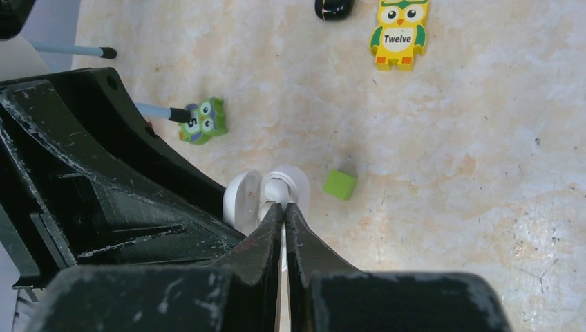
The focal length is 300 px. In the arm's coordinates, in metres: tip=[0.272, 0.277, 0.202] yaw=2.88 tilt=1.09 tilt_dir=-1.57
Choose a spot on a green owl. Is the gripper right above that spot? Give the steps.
Green owl: pixel (206, 126)
Where the gripper would land: (366, 212)
Offset right in the image ≈ -0.199 m
Offset up in the image ≈ 0.112 m
Image right, in the arm's axes = (cos(yaw), sin(yaw)) = (cos(2.88), sin(2.88)) = (-0.966, 0.259)
Image up, in the arm's axes = (-sin(yaw), cos(yaw)) = (-0.259, -0.966)
Move = offset right * image right + offset up * image up = -0.199 * (-0.966, 0.259) + 0.112 * (-0.259, -0.966) = (0.163, -0.160) m
Target = tip + move = (0.272, 0.277) + (0.163, -0.160) = (0.435, 0.117) m
Distance to move = sqrt(0.163^2 + (-0.160)^2) = 0.228 m
Lined up (within 0.02 m)? 0.228 >= 0.02, so no
